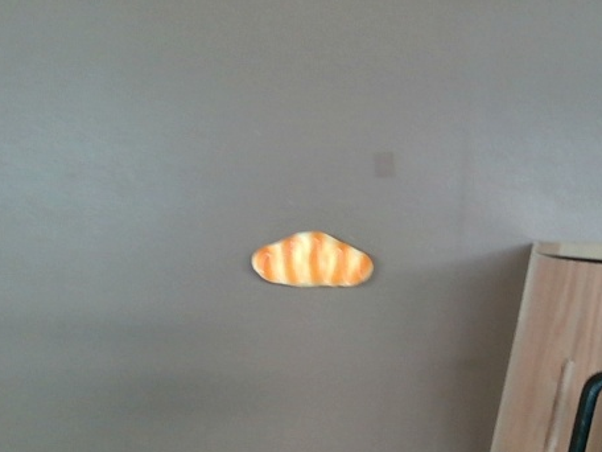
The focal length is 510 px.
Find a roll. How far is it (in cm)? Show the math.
Pixel: (313, 258)
Edge pixels: (251, 257), (372, 261)
Apparent span = sqrt((372 - 251)^2 + (261 - 257)^2) = 121 px
Real span ≈ 13.8 cm
Depth = focal length * real span / apparent span = 510 * 13.8 / 121 = 58.2 cm
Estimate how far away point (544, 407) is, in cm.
50.6
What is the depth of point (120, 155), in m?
0.594
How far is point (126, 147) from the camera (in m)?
0.594
